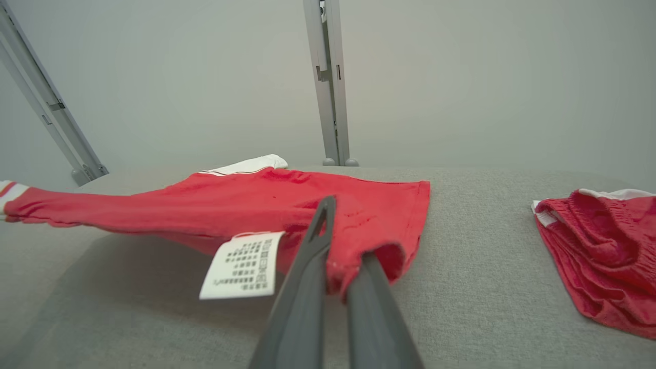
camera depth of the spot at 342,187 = 37.6 centimeters.
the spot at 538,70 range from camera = 55.1 centimeters.
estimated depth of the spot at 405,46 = 58.8 centimeters.
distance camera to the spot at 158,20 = 66.4 centimeters.
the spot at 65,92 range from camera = 84.4 centimeters.
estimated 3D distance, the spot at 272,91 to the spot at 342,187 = 46.0 centimeters.
